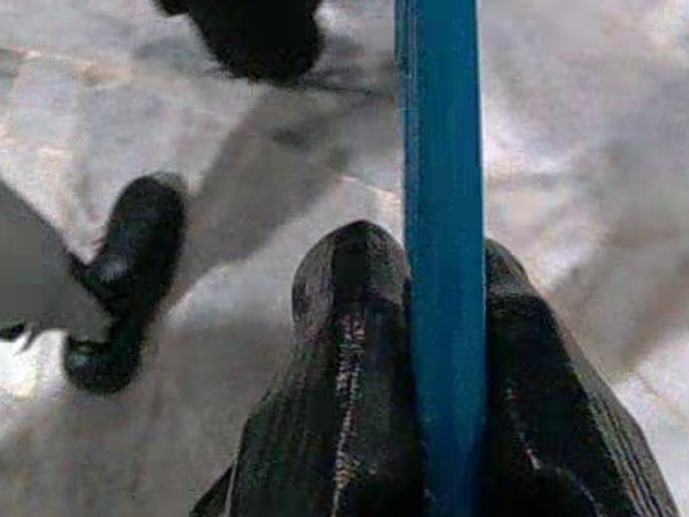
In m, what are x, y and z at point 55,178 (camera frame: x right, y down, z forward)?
(-0.257, -0.071, 0.664)

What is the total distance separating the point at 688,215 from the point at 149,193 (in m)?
0.45

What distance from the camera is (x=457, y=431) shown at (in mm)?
64

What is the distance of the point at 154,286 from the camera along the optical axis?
61.7cm

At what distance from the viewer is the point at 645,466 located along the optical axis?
0.06m

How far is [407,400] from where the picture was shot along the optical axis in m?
0.06

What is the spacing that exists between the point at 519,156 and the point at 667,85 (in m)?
0.14

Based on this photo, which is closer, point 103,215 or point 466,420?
point 466,420

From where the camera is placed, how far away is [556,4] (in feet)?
2.06

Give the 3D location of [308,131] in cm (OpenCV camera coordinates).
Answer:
(-3.0, -10.9, 63.7)

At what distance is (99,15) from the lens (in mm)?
672

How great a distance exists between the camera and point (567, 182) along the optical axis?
617 mm

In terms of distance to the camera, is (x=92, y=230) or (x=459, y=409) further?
(x=92, y=230)

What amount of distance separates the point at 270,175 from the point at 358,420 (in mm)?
587

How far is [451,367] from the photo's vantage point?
2.58 inches

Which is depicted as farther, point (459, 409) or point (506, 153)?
point (506, 153)

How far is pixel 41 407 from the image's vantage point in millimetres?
642

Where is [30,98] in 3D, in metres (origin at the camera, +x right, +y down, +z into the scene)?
(-0.284, -0.145, 0.675)

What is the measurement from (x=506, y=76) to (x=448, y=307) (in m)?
0.60

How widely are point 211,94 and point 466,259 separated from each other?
2.013 ft

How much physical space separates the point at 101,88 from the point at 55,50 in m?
0.06
